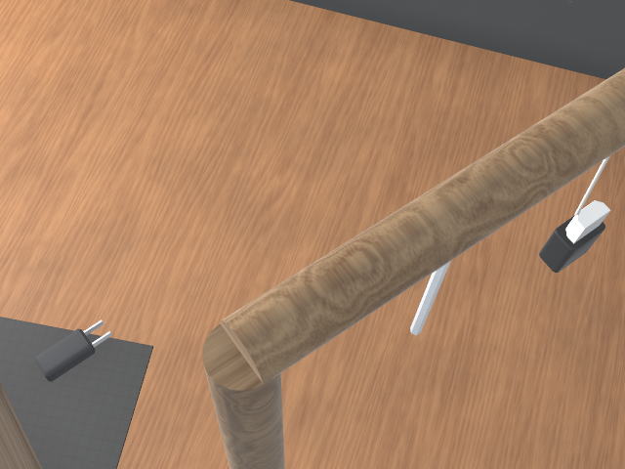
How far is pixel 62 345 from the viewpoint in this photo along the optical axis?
719 mm

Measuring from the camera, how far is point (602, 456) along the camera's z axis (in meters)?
0.703

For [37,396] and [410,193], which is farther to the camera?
[410,193]

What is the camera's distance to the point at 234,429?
308mm

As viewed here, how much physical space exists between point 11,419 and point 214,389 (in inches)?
17.09

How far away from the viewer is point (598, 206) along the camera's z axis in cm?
40.2

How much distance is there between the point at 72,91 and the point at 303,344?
659mm

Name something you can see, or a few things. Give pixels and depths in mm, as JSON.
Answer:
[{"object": "plug", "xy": [574, 236], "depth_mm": 407}]

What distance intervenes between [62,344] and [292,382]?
0.187 m

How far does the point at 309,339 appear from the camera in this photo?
0.896ft

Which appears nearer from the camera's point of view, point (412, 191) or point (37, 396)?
point (37, 396)

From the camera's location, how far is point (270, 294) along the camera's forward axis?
277mm

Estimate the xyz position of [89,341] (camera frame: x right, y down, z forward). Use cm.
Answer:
(-17.9, 8.6, 72.3)

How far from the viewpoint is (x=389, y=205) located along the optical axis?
31.91 inches

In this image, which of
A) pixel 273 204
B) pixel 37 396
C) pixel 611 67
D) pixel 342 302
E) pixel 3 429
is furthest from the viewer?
pixel 611 67

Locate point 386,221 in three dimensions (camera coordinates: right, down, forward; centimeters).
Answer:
(2.4, -0.4, 29.1)

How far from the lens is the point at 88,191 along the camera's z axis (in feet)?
2.668

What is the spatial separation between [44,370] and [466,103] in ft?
1.499
